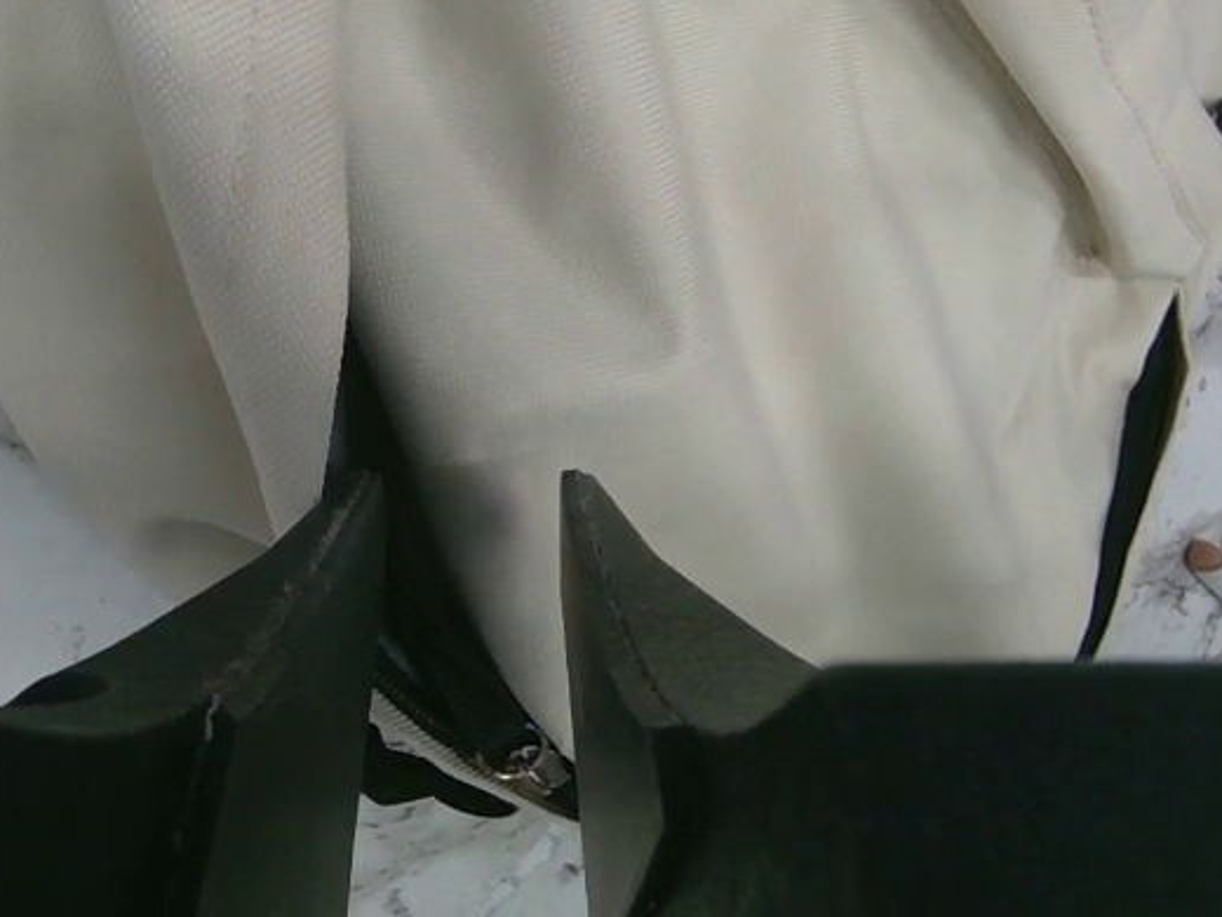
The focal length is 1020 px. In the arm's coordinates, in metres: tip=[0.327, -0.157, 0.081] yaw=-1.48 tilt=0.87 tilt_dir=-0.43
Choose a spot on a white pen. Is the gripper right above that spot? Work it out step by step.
White pen: pixel (1211, 565)
Where the gripper would land: (429, 473)
Offset right in the picture ≈ 0.355 m
Offset up in the picture ≈ -0.095 m
Picture right, in the arm's axes = (cos(yaw), sin(yaw)) = (cos(-1.48), sin(-1.48)) = (0.091, -0.996)
Picture up, in the arm's axes = (-sin(yaw), cos(yaw)) = (0.996, 0.091)
Move = offset right * picture right + offset up * picture up = 0.355 * (0.091, -0.996) + (-0.095) * (0.996, 0.091) = (-0.062, -0.362) m
Target = tip + move = (0.327, -0.157) + (-0.062, -0.362) = (0.265, -0.519) m
Distance to move = sqrt((-0.062)^2 + (-0.362)^2) = 0.367 m
Lined up (within 0.02 m)? 0.367 >= 0.02, so no
